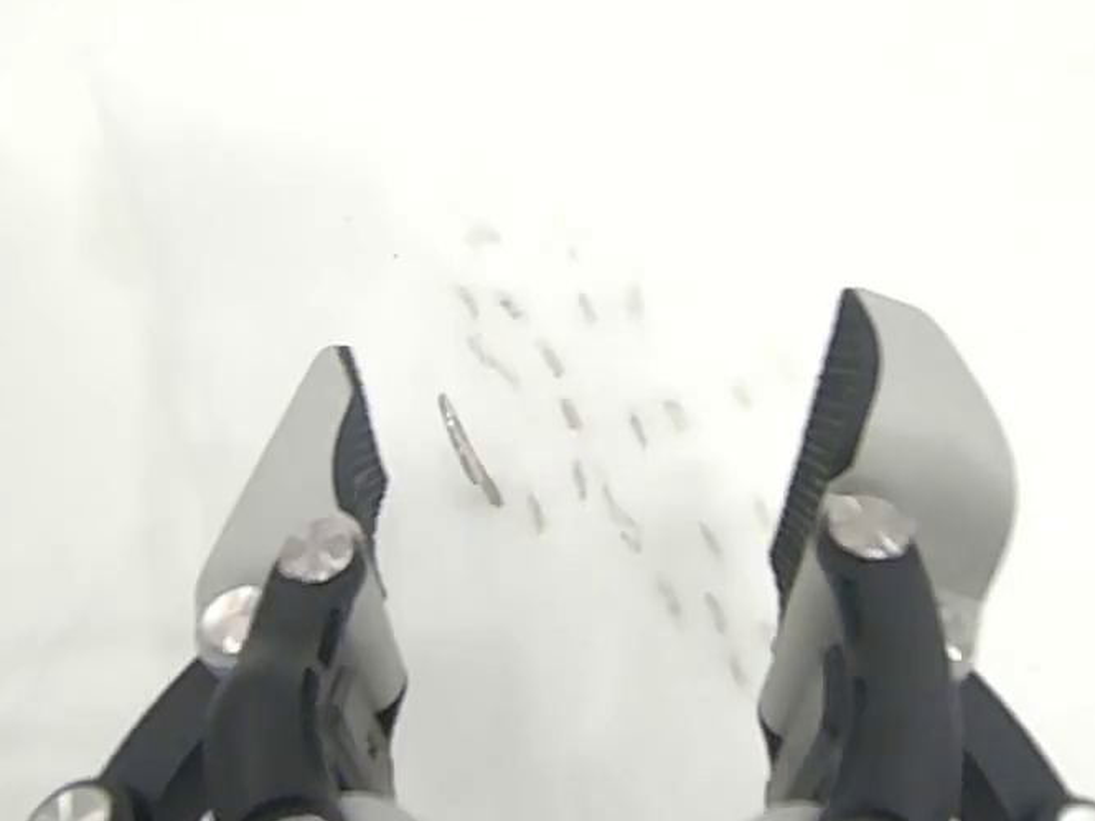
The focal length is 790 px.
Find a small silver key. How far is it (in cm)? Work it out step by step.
Location: (465, 445)
Endpoints: (438, 399), (495, 507)
Span in the image = √((495 - 438)² + (507 - 399)²) = 122 px
True span ≈ 2.8 cm
Distance from the camera = focal length · true span / span in the image = 790 · 2.8 / 122 = 18.1 cm
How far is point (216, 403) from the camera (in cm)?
17.9
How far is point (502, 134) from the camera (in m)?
0.207
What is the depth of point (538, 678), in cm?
16.4
